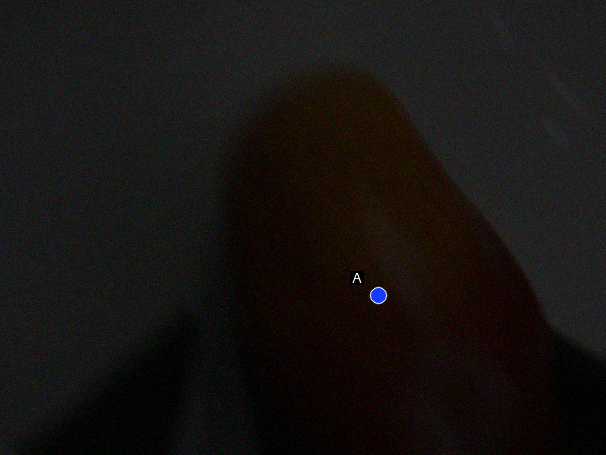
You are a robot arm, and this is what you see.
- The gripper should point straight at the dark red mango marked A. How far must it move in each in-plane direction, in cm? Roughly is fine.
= 0 to the right, then 3 up
